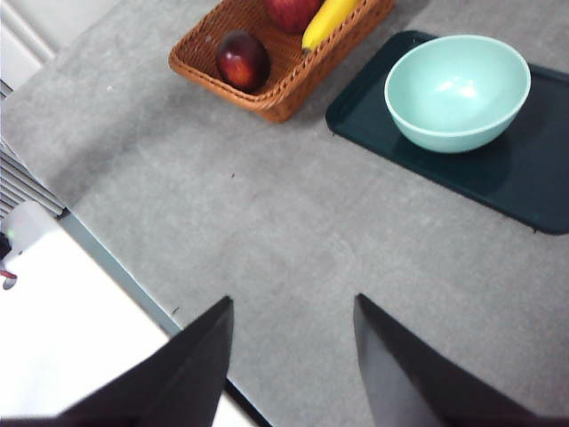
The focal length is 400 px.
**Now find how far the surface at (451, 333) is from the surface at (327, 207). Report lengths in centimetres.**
Approx. 16 centimetres.

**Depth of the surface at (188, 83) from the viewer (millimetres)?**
Approx. 556 millimetres.

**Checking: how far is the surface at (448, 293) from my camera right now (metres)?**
Approx. 0.33 metres.

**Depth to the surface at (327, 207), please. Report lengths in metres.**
Approx. 0.40 metres.

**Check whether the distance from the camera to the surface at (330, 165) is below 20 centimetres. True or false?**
False.

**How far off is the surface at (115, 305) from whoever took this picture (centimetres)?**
Approx. 41 centimetres.

